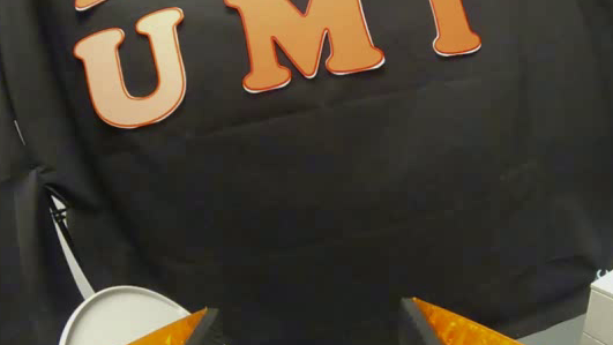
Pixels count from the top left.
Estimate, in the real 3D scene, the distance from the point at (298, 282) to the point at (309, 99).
About 61.9 cm.
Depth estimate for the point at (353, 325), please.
About 115.1 cm.
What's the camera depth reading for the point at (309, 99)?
About 98.0 cm.
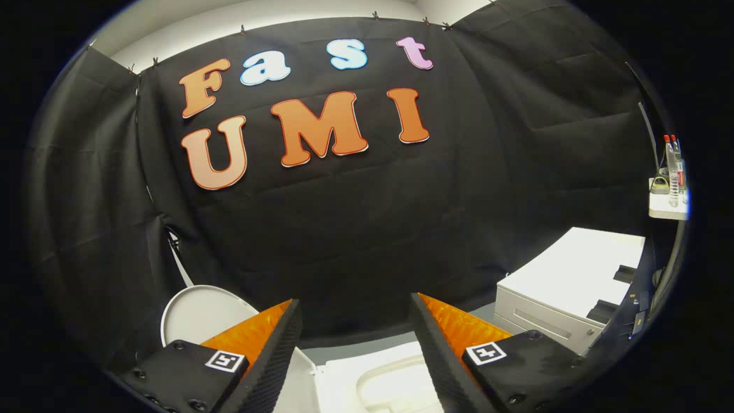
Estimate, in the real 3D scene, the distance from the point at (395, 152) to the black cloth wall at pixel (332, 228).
About 48.3 cm.
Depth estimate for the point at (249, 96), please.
About 85.7 cm.
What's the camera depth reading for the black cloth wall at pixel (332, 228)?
About 100.7 cm.
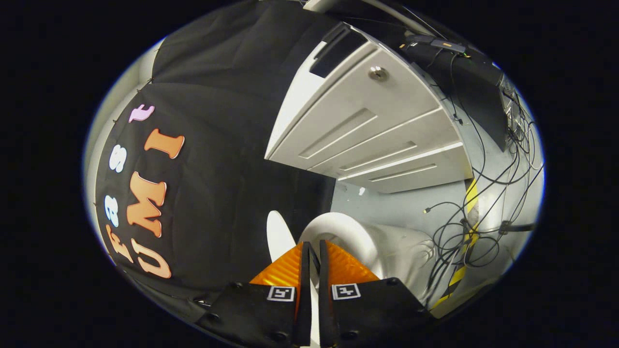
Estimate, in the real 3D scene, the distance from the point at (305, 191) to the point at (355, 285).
About 104.4 cm.
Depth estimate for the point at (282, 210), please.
About 101.6 cm.
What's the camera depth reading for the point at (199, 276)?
About 67.4 cm.
